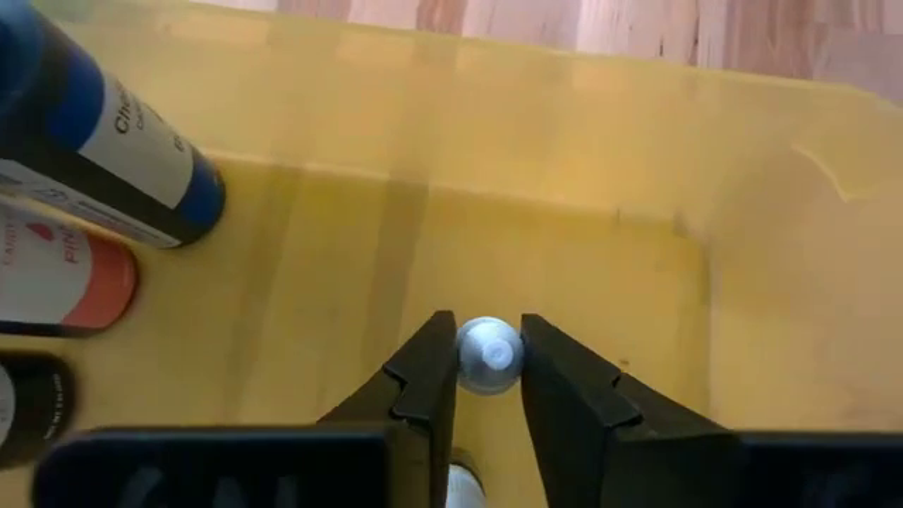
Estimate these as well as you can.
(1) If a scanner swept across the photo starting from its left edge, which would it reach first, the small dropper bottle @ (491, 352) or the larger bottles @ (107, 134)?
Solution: the larger bottles
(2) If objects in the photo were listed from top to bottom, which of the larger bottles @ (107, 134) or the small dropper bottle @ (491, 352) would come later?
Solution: the small dropper bottle
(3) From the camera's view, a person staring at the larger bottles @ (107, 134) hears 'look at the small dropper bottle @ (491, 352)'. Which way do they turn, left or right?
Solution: right
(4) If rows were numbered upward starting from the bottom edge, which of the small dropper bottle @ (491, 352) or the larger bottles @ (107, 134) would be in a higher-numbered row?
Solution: the larger bottles
